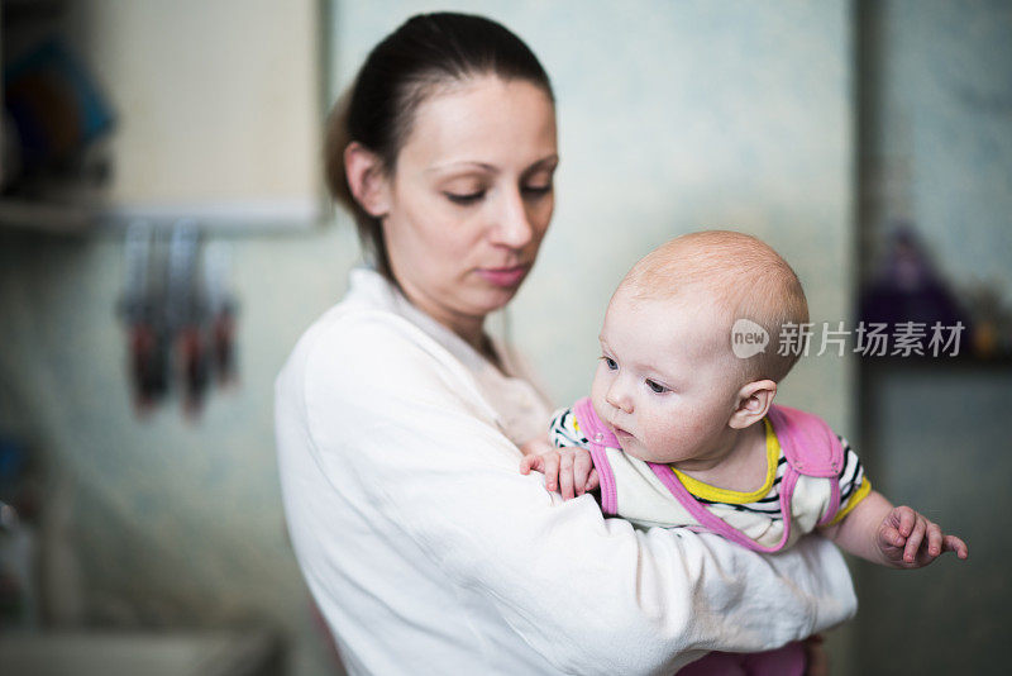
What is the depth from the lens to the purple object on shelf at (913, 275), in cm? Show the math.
Edges: (859, 315), (966, 315)
Actual span across the line of sight ≈ 14.9 cm
Span in pixels = 966 - 859 = 107 px
Focal length ≈ 770 px
Distance from the camera = focal length · actual span / span in pixels = 770 · 14.9 / 107 = 107.2 cm
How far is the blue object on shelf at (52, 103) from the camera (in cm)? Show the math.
Edges: (25, 51), (80, 159)
Actual span across the line of sight ≈ 22.9 cm
Span in pixels = √((80 - 25)² + (159 - 51)²) = 121 px
Distance from the camera = focal length · actual span / span in pixels = 770 · 22.9 / 121 = 145.7 cm
